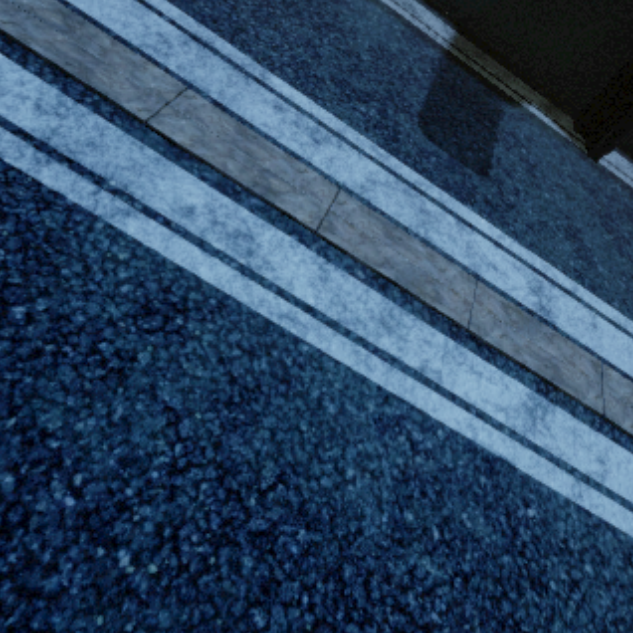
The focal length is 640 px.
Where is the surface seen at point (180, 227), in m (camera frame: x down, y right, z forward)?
(-0.53, -0.74, 3.74)

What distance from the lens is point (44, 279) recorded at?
320cm

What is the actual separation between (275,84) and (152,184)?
5.58 ft

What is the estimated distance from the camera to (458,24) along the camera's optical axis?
7797mm

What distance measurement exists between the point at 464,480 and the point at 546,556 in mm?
621

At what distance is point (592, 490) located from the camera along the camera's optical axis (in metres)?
4.07

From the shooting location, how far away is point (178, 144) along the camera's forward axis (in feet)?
13.4

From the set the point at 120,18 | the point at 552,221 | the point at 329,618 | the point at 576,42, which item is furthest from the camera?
the point at 576,42

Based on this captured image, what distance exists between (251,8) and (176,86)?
5.37ft

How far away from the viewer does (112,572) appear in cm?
268

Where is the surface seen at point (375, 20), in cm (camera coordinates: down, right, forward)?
(-324, 65, 660)

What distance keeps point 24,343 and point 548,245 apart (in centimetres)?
433

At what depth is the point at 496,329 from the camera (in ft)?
14.8

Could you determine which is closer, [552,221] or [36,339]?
[36,339]

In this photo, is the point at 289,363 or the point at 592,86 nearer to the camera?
the point at 289,363

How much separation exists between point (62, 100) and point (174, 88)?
737 mm

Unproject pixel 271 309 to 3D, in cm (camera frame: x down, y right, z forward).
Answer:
(-6, -22, 371)

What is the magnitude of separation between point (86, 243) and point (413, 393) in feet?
6.42

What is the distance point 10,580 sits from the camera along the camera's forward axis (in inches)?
99.7

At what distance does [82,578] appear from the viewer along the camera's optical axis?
2.62m

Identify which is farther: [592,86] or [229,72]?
[592,86]

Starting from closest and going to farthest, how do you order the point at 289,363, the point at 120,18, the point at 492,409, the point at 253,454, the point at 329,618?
the point at 329,618
the point at 253,454
the point at 289,363
the point at 492,409
the point at 120,18

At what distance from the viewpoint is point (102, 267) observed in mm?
3373
